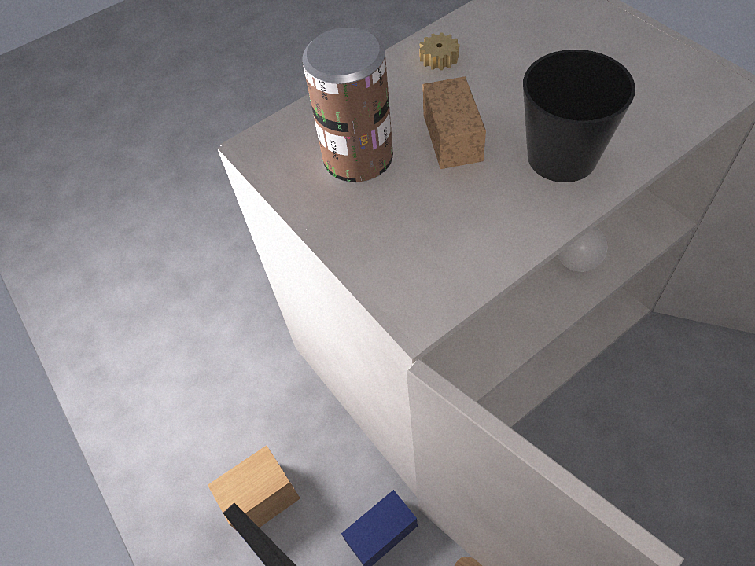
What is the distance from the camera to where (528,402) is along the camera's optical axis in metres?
0.910

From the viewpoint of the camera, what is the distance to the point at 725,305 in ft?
3.003

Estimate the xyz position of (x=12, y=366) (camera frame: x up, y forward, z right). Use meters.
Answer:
(-0.219, 1.721, -0.955)

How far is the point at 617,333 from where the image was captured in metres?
0.956

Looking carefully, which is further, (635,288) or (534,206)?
(635,288)

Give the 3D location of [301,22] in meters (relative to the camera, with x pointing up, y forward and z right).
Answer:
(0.567, 1.430, -0.165)

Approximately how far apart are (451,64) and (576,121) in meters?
0.209

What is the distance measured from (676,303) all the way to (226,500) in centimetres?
67.5

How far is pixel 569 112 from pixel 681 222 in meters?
0.297

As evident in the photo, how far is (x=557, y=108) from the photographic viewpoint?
1.949ft

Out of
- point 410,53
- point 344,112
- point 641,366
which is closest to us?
point 344,112

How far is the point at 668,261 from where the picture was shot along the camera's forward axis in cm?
88.0

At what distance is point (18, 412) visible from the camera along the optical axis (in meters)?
1.648

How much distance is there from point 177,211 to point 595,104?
0.800 m

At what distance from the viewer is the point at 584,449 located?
0.879 metres

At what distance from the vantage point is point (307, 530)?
84.9 cm

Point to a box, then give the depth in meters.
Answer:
[454,123], 0.579 meters

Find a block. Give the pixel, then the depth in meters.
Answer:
[380, 529], 0.801 meters

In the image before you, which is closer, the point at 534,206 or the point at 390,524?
the point at 534,206
